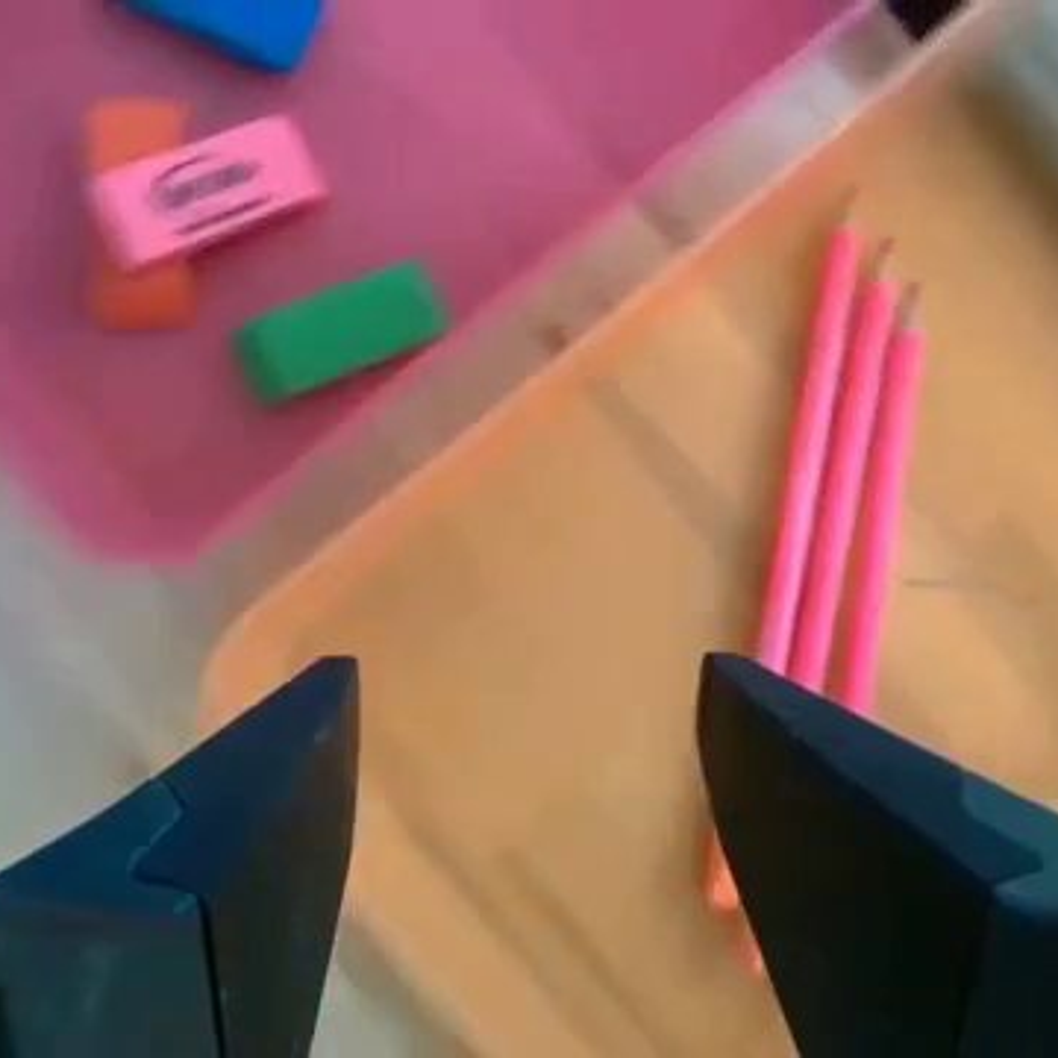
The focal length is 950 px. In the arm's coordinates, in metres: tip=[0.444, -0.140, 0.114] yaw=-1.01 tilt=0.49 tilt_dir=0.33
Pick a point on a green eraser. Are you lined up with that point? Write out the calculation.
Green eraser: pixel (336, 333)
Going straight down, the gripper lands at: (432, 667)
Offset right in the image ≈ -0.024 m
Offset up in the image ≈ 0.079 m
Image right, in the arm's axes = (cos(yaw), sin(yaw)) = (cos(-1.01), sin(-1.01)) = (0.532, -0.847)
Image up, in the arm's axes = (-sin(yaw), cos(yaw)) = (0.847, 0.532)
Move = offset right × image right + offset up × image up = -0.024 × (0.532, -0.847) + 0.079 × (0.847, 0.532) = (0.054, 0.062) m
New position = tip + move = (0.444, -0.140) + (0.054, 0.062) = (0.498, -0.078) m
Length of the move = √(0.054² + 0.062²) = 0.082 m
Lined up (within 0.02 m)? 0.082 ≥ 0.02, so no
